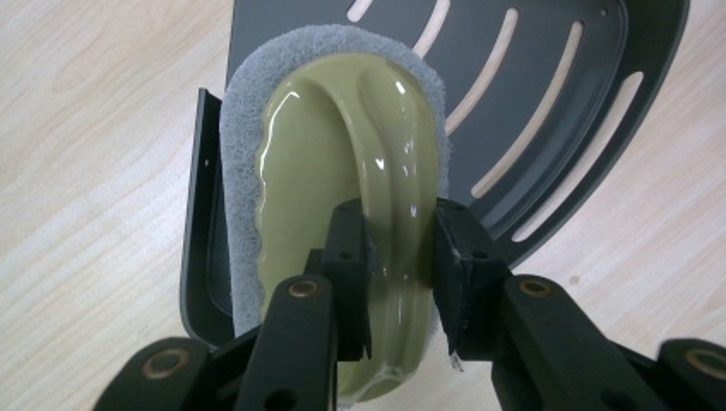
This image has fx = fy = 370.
Input: Tell me the distance from the viewpoint to the surface at (379, 377). Roughly is fine.
Output: roughly 11 cm
Input: Work out how far the dark grey quarter-round slotted rack at pixel (550, 95) is from the camera's viewpoint. Roughly is fine.
Output: roughly 22 cm
Input: Is the surface at (490, 81) more in the foreground than the olive-green scrubber at pixel (343, 163)?
Output: no
Input: Tell me the distance between the camera and the surface at (160, 149). Roughly is fine.
Output: roughly 20 cm
Input: I'd like the distance from the camera to the surface at (64, 321). Roughly is fine.
Output: roughly 20 cm
Input: Find the real distance, not the image one, between the dark grey quarter-round slotted rack at pixel (550, 95) and the surface at (490, 81). Roughly is fine.
Output: roughly 4 cm
Input: Is the camera more than 6.2 cm away from the surface at (305, 153)?
Output: yes
